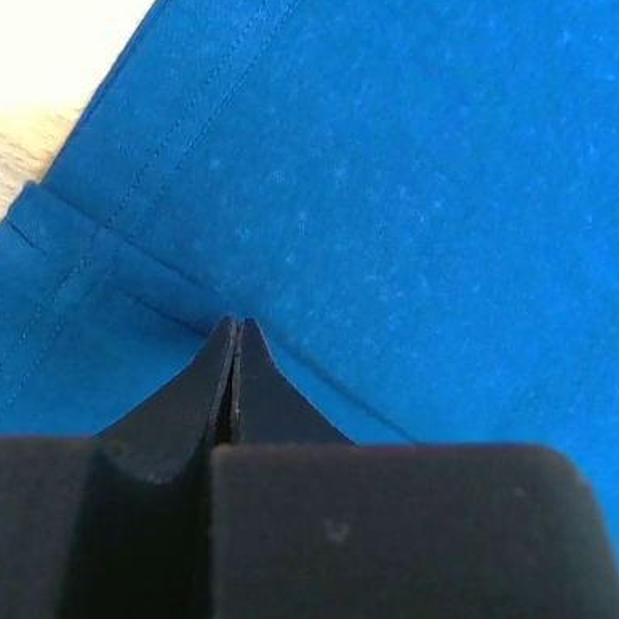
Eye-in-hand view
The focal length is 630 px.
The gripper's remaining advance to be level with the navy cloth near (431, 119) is 6.0 cm.
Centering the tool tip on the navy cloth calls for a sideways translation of 5.3 cm to the right.
